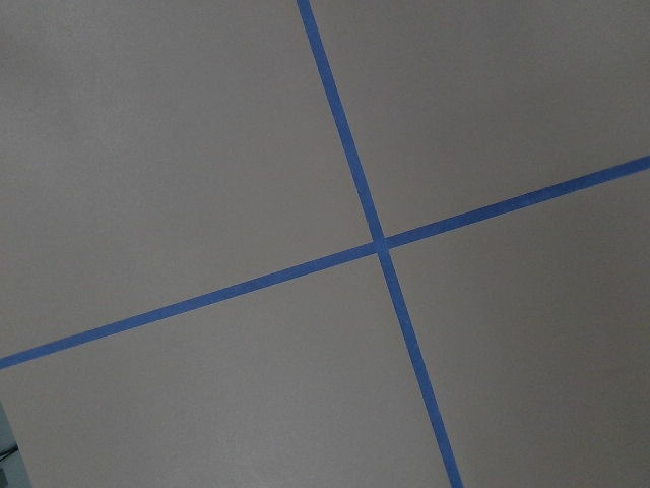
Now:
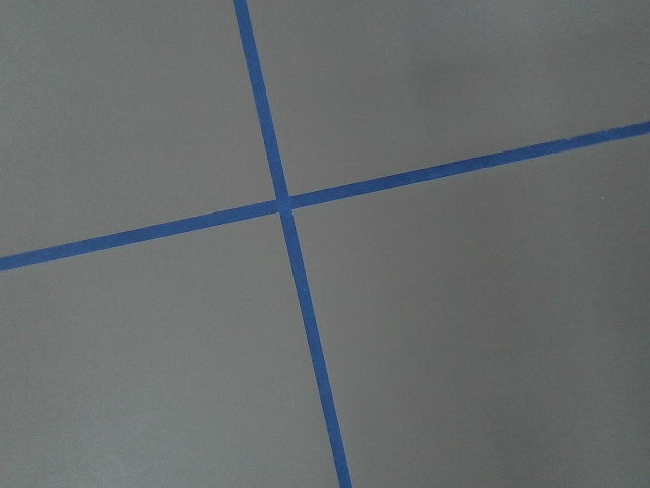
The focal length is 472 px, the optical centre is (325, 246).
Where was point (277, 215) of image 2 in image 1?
[375, 255]
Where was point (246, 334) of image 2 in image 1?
[357, 365]
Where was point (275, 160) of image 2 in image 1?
[369, 206]
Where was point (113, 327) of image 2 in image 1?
[244, 364]
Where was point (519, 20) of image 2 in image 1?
[602, 37]
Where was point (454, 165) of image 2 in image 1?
[545, 190]
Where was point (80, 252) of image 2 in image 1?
[213, 302]
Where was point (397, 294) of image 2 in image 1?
[498, 321]
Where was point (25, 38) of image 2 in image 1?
[154, 130]
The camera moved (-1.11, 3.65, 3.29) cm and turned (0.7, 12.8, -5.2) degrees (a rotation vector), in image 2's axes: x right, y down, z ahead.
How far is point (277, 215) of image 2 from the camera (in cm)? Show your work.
Same point in image 1: (375, 255)
Lens distortion: small
Corrected for the turn = (375, 255) rotated by (-0.7, -12.8, 5.2) degrees = (268, 261)
Disparity in y = 261 - 215 = 46 px
Pixels from centre = 261 - 246 = 15 px
Depth = (focal length · move down - pixels from centre · move ahead) / disparity = (472 · 3.65 - 15 · 3.29) / 46 = (1722.8 - 49.35) / 46 = 1673.45 / 46 = 36.4 cm
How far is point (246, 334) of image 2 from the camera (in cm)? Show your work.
Same point in image 1: (357, 365)
Lens distortion: small
Corrected for the turn = (357, 365) rotated by (-0.7, -12.8, 5.2) degrees = (240, 370)
Disparity in y = 370 - 334 = 36 px
Pixels from centre = 370 - 246 = 124 px
Depth = (focal length · move down - pixels from centre · move ahead) / disparity = (472 · 3.65 - 124 · 3.29) / 36 = (1722.8 - 407.96) / 36 = 1314.84 / 36 = 36.5 cm
